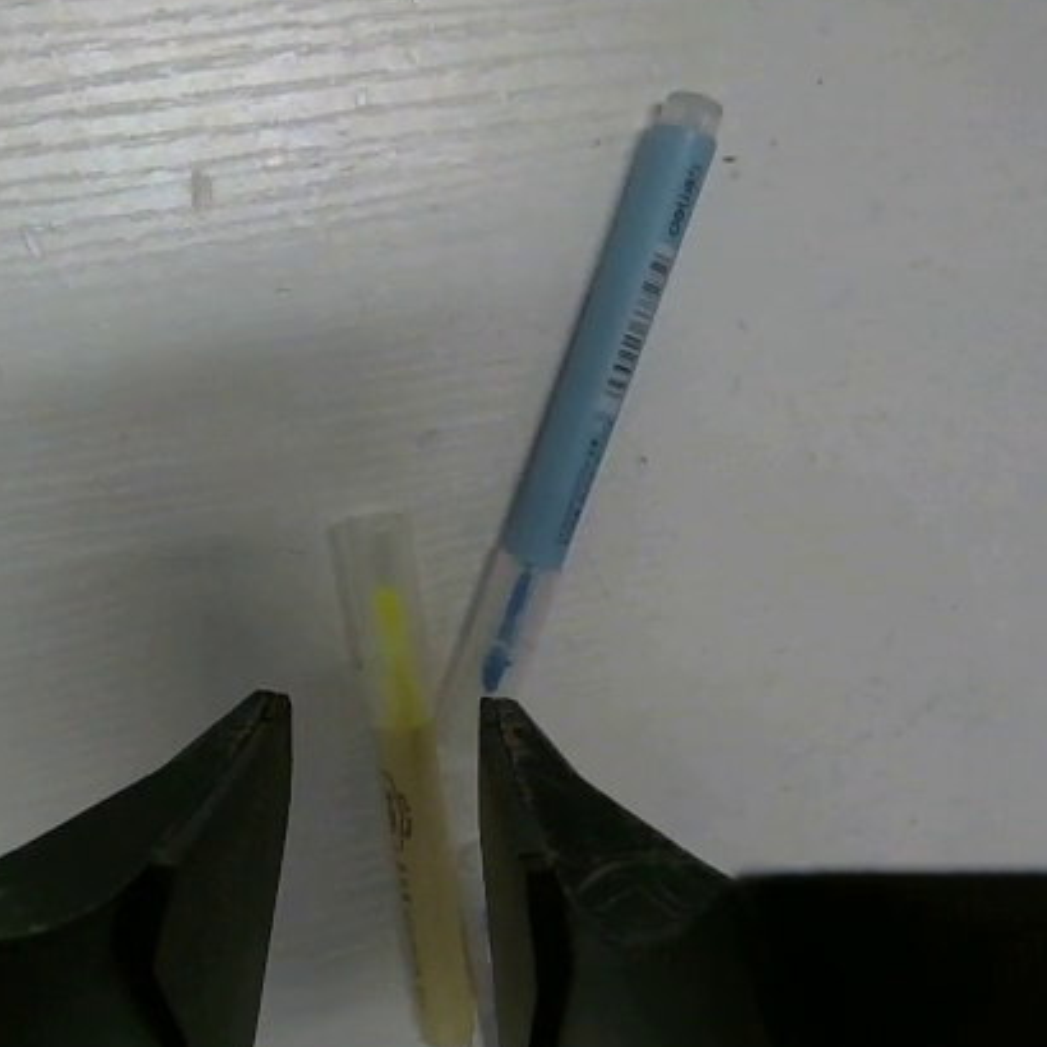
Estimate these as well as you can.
Could you tell me the width of the blue pen at (677,146)?
0.5 inches.
What's the depth of the yellow pen at (371,545) in this frame?
7.1 inches.
What is the depth value of the blue pen at (677,146)?
6.5 inches.
If you stretched a string from the blue pen at (677,146) straight to the yellow pen at (371,545), how long would it be?
3.3 inches.
